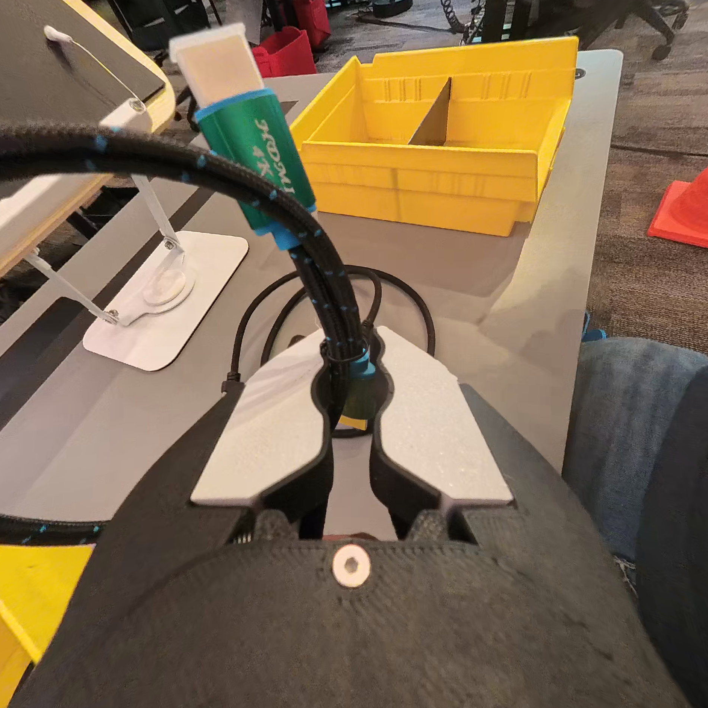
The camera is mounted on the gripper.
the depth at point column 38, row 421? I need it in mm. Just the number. 363
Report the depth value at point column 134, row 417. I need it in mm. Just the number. 337
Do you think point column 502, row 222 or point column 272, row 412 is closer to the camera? point column 272, row 412
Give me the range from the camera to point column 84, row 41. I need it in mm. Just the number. 299
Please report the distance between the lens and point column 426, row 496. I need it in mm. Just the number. 64
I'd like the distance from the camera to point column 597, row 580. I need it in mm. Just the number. 50
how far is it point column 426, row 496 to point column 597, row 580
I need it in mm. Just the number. 30
